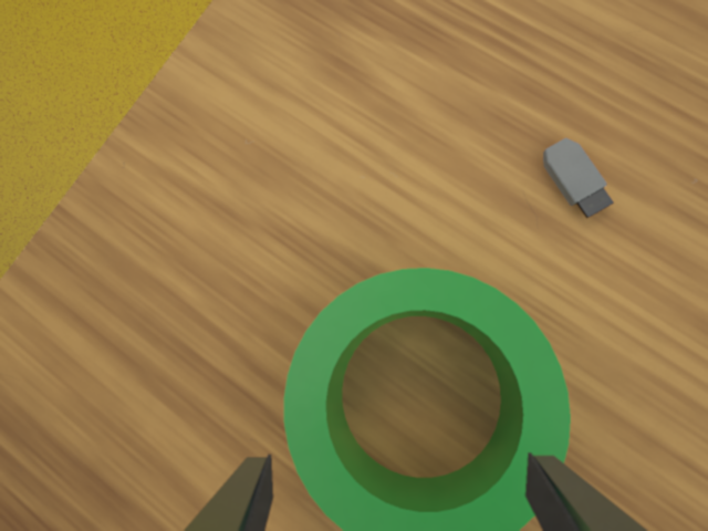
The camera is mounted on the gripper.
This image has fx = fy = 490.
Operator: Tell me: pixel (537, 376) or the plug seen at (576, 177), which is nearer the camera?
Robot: Pixel (537, 376)
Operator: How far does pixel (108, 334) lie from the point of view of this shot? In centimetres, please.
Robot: 26.0 centimetres
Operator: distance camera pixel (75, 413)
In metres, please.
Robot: 0.255 metres
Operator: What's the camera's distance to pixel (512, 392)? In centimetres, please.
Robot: 20.3 centimetres
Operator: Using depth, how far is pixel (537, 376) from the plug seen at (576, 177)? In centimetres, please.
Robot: 10.5 centimetres
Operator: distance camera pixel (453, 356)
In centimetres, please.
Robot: 23.8 centimetres
